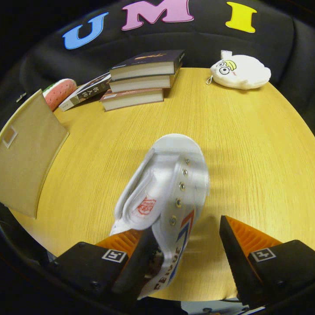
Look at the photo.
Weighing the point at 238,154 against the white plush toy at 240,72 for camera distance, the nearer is the point at 238,154.
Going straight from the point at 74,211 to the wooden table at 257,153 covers 342 mm.
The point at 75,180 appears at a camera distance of 250 mm.
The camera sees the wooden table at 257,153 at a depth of 201 mm.
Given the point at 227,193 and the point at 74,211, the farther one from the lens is the point at 74,211.
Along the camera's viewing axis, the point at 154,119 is 307 mm out.
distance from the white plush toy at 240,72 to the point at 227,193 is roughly 375 mm
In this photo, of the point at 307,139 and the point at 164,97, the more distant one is the point at 164,97.
